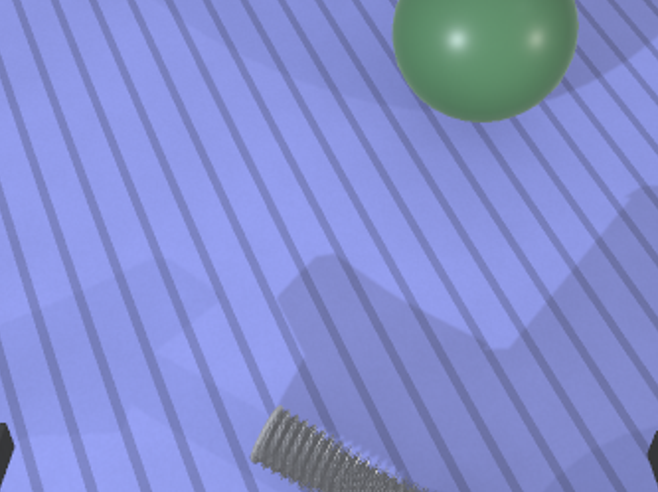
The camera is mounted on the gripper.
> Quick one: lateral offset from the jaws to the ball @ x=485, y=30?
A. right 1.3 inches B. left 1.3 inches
A
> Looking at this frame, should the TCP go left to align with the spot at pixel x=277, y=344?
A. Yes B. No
A
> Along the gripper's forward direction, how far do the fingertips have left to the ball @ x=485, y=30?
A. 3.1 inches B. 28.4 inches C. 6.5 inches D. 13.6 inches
A
